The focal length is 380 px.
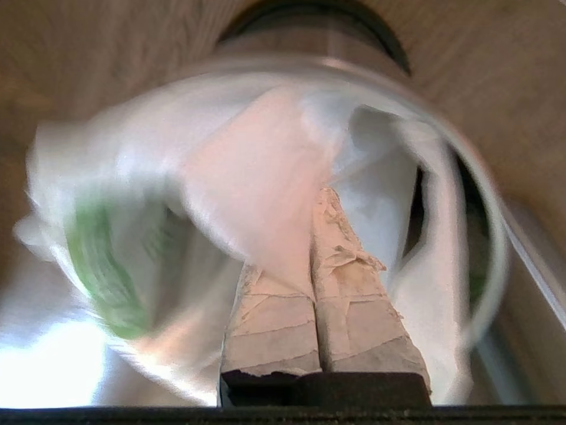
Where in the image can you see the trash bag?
(253,177)

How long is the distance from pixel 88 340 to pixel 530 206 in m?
0.774

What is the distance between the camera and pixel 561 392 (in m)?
0.331

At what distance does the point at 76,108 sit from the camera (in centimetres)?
48.1

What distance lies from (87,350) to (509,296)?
732 millimetres

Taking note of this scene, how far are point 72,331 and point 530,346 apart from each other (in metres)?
0.735

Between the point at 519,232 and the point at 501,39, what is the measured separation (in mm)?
220

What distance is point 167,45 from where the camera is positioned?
1.396ft

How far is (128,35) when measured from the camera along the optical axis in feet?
1.386

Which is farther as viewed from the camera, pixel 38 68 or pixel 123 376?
pixel 123 376

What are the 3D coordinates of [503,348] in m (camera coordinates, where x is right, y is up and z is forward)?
(0.217, -0.134, 0.381)

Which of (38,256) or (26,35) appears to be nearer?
(26,35)

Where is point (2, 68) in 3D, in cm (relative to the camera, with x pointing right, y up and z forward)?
(-35.3, 18.1, 46.0)

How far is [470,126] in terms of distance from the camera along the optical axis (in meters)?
0.455

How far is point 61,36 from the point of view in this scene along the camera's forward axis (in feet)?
1.411

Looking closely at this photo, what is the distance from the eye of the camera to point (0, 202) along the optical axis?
573mm

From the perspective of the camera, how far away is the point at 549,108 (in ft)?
1.424
